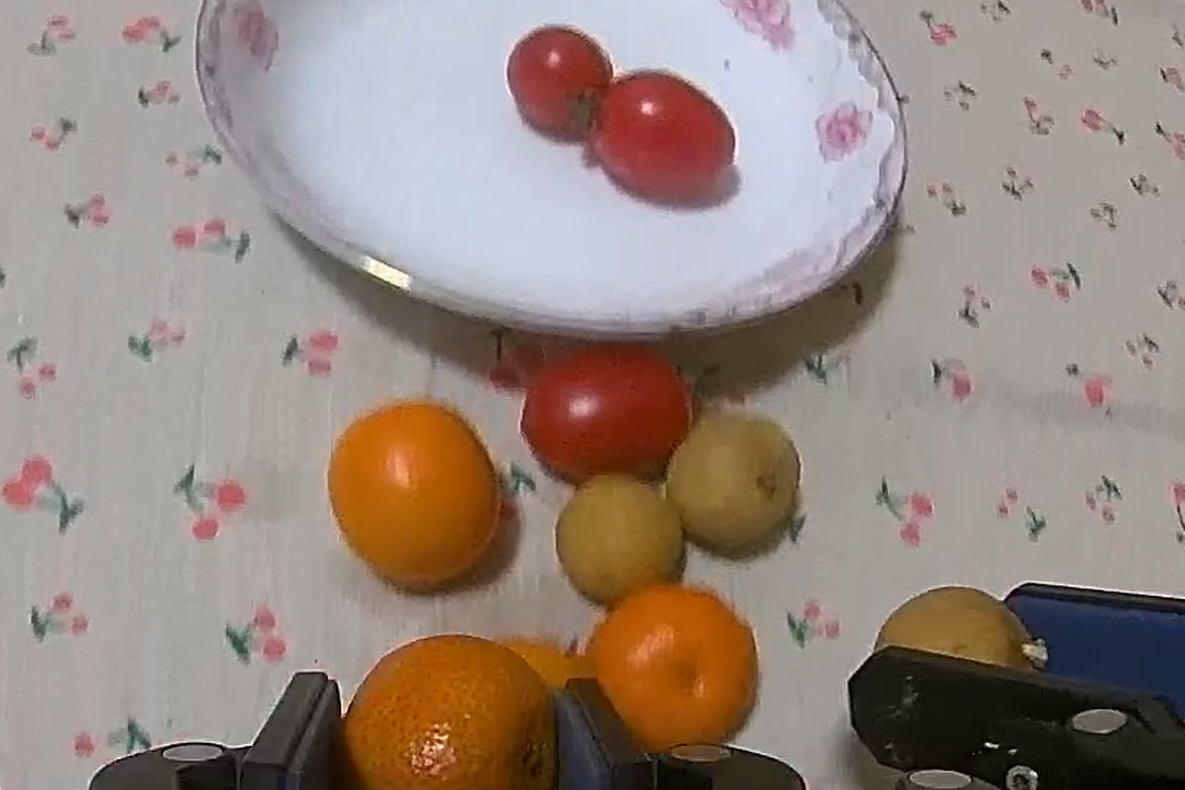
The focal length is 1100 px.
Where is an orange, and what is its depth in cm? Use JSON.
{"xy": [444, 770], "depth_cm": 13.8}
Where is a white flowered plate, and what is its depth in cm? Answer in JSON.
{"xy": [355, 33], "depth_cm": 29.6}
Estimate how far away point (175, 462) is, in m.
0.233
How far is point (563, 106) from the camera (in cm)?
27.2
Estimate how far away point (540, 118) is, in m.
0.278
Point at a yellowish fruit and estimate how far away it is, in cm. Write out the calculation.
Location: (616, 530)
Edge pixels: (558, 557), (675, 513)
Span in pixels = sqrt((675 - 558)^2 + (557 - 513)^2) = 125 px
Physical span: about 2.5 cm
Distance = focal length * physical span / span in pixels = 1100 * 2.5 / 125 = 22.0 cm
